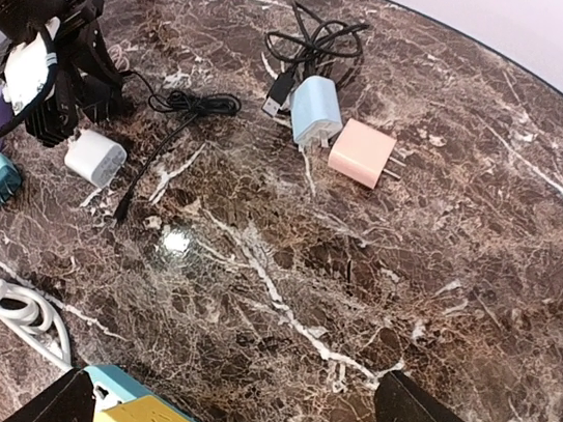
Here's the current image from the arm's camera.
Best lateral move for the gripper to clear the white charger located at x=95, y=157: right.
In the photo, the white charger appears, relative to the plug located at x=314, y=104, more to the left.
